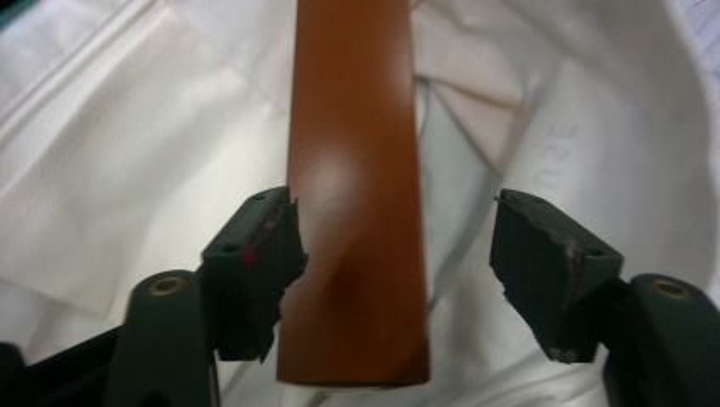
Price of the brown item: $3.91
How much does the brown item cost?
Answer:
$3.91
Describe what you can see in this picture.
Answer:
A long, smooth brown object lies on creased white fabric between the open, worn dark fingers of a gripper.
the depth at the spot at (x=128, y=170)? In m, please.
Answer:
0.198 metres.
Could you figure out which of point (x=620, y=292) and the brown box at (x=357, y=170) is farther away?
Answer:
The brown box at (x=357, y=170).
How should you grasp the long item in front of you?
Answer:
Gently, across its narrow width
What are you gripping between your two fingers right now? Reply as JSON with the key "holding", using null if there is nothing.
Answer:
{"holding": null}
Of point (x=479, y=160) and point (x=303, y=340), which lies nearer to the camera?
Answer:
Point (x=303, y=340).
